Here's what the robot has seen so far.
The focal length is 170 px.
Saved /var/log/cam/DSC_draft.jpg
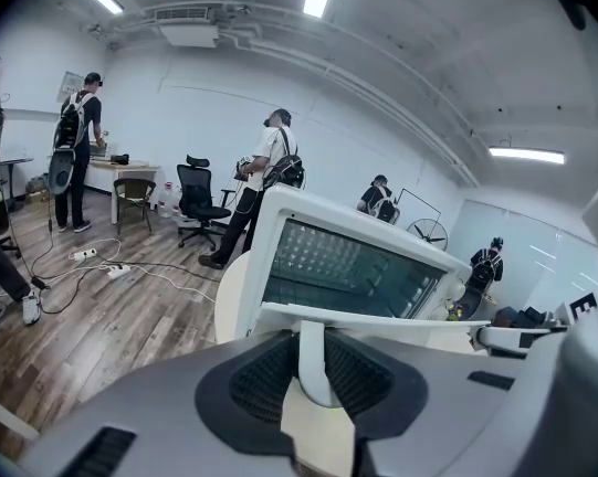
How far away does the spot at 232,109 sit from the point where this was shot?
2.14m
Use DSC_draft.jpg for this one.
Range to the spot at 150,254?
1.40m
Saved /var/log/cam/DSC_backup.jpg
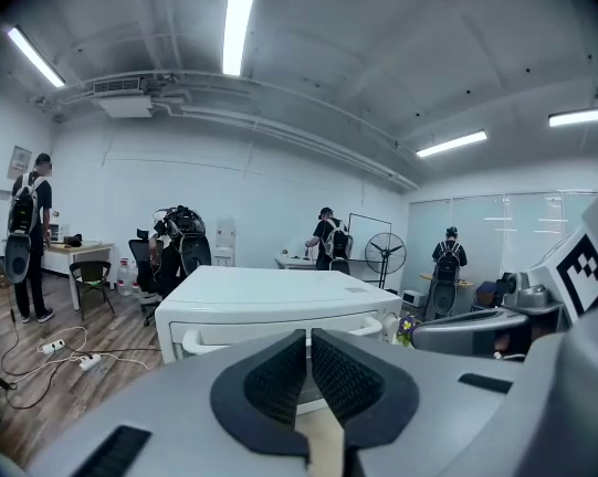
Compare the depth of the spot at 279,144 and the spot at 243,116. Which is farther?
the spot at 279,144
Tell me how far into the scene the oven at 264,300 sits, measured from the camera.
0.23m
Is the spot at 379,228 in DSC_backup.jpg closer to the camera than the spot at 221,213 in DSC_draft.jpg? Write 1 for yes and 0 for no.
0
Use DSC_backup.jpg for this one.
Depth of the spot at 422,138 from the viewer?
2.89m
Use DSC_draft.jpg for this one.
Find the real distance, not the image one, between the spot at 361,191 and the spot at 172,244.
2.91m
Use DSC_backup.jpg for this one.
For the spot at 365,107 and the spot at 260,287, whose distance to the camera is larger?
the spot at 365,107
